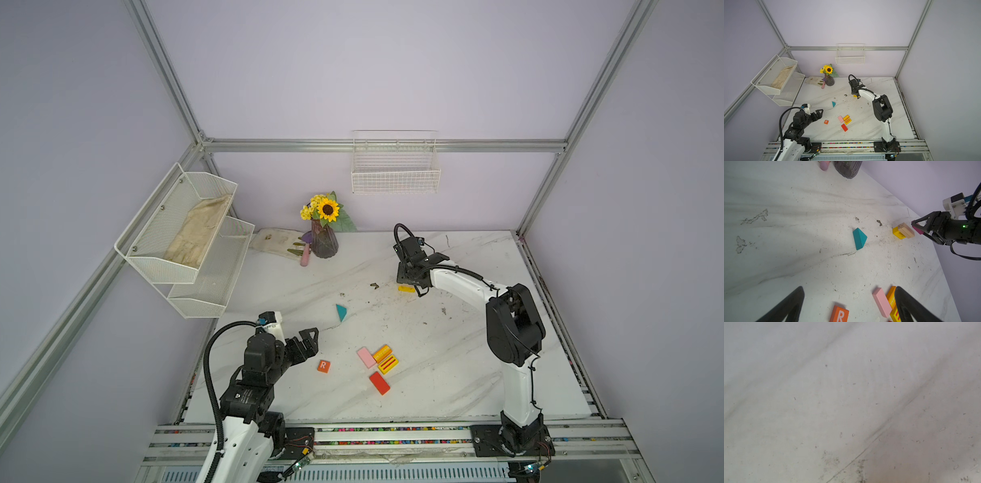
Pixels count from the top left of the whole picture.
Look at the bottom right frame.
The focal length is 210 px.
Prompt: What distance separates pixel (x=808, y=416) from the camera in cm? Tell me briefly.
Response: Close to 20.7 cm.

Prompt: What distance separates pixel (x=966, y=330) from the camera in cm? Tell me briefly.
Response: Close to 18.7 cm.

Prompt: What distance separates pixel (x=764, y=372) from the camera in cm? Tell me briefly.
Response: Close to 23.2 cm.

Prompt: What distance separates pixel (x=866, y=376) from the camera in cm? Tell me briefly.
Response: Close to 20.2 cm.

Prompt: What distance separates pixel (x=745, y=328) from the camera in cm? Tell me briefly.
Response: Close to 25.0 cm.

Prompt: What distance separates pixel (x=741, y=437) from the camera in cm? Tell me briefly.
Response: Close to 22.0 cm.

